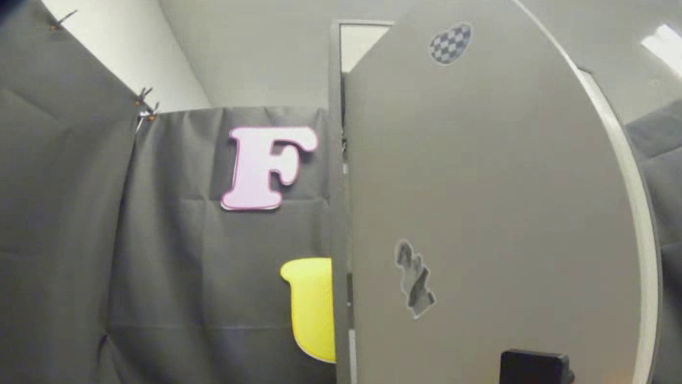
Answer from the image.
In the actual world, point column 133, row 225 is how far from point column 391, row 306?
They're about 90.1 cm apart.
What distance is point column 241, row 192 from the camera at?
The depth is 94.5 cm.
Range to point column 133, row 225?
It's roughly 81.8 cm from the lens.
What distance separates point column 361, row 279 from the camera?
Somewhere near 30.1 cm.
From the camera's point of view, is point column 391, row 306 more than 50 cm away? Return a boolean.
False
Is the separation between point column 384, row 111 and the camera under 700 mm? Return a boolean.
True
